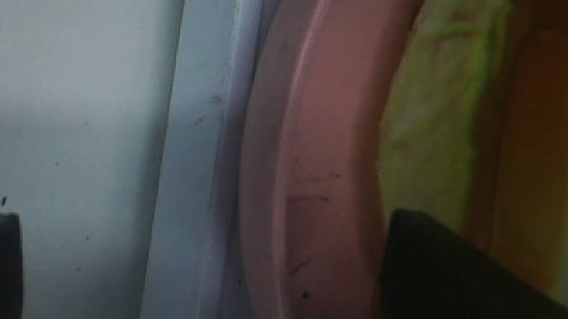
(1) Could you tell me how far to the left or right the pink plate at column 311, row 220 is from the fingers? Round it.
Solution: right: 3 centimetres
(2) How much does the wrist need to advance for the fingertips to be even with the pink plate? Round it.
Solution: around 5 centimetres
